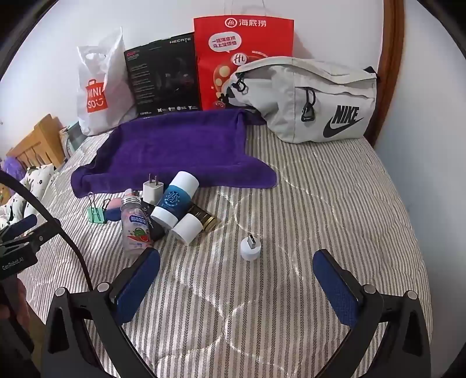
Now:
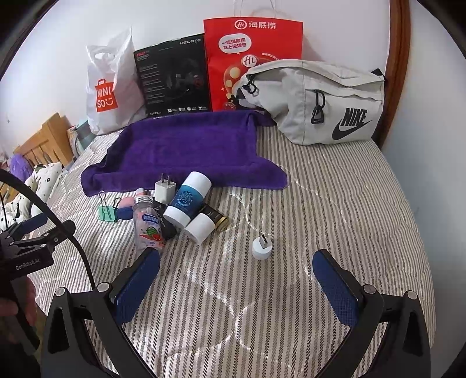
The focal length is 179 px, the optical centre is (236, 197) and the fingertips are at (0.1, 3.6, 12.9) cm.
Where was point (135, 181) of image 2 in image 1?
[124, 182]
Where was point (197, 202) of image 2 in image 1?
[185, 203]
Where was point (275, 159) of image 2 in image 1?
[265, 157]
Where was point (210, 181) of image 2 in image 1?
[198, 181]
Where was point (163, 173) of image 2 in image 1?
[150, 173]
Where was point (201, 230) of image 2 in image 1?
[188, 231]
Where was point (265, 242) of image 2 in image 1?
[253, 242]
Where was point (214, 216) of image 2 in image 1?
[202, 216]
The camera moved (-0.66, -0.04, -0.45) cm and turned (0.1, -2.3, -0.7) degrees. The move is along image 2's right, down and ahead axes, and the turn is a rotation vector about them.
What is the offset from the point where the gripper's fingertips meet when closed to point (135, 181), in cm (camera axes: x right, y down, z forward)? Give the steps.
In image 1: (124, 182)
Lens distortion: too large to triangulate
Depth: about 27.8 cm
Right of the camera: about -17.7 cm
Down from the camera: about -2.8 cm
Offset = (right, down, depth) - fingertips = (-17.7, -2.8, 27.8) - (0.1, 3.6, 12.9) = (-17.8, -6.4, 14.9) cm
Would the fingertips close on that exact spot? no
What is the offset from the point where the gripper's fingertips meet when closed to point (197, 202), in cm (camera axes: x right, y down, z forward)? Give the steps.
In image 1: (185, 203)
Lens distortion: small
Corrected for the turn = (185, 203) rotated by (-0.1, 2.3, 0.7) degrees = (193, 203)
Parallax in x = 193 - 197 = -4 px, too small to triangulate
Depth: about 23.2 cm
Right of the camera: about -5.2 cm
Down from the camera: about 0.7 cm
Offset = (right, down, depth) - fingertips = (-5.2, 0.7, 23.2) - (0.1, 3.6, 12.9) = (-5.3, -2.9, 10.3) cm
Would the fingertips close on that exact spot? no
